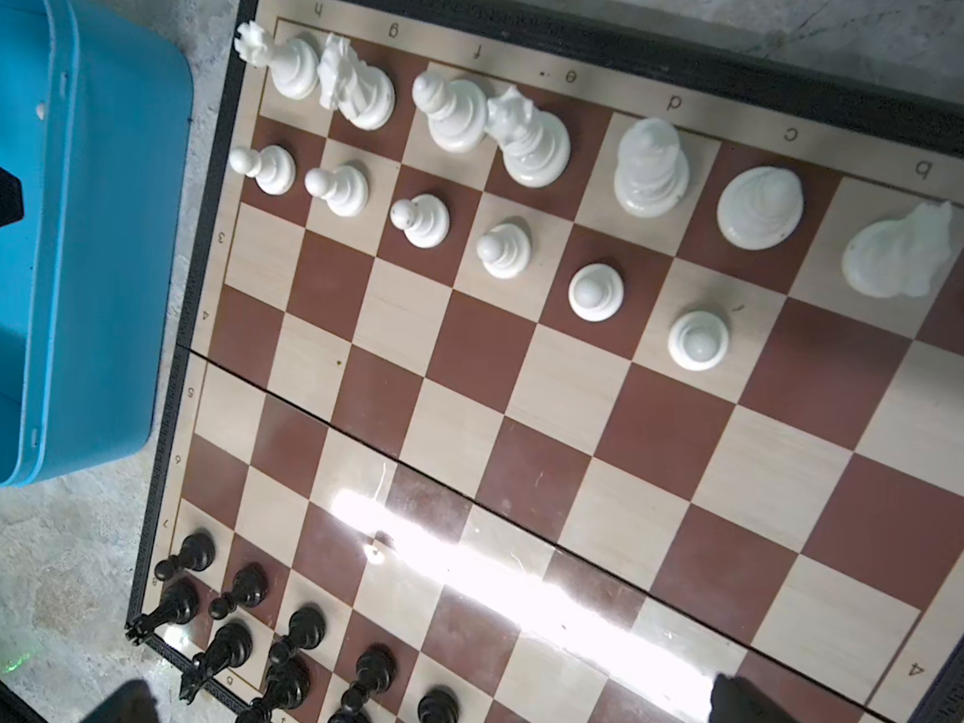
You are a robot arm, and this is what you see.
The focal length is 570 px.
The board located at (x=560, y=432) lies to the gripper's right.
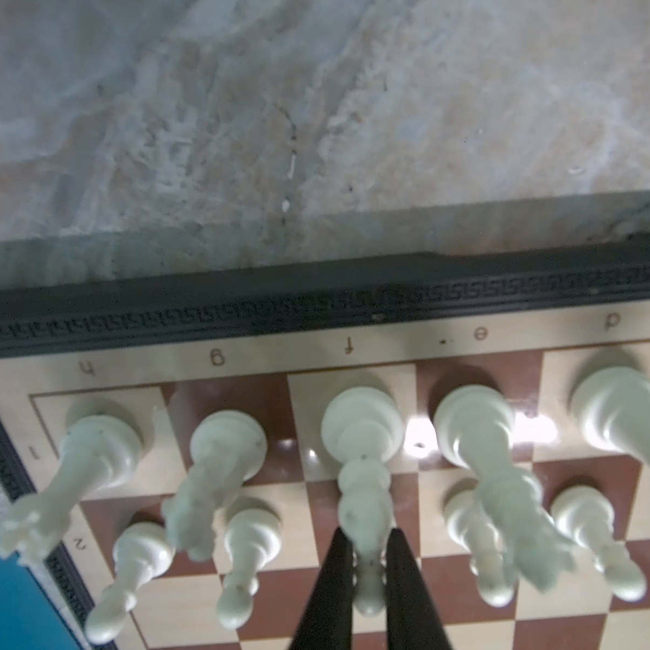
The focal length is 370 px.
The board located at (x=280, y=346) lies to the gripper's left.
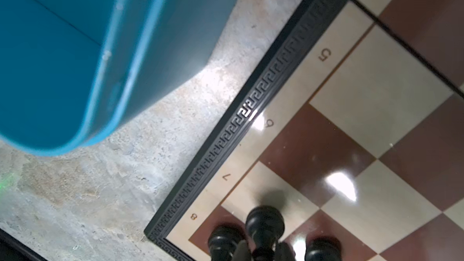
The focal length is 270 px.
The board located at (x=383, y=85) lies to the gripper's right.
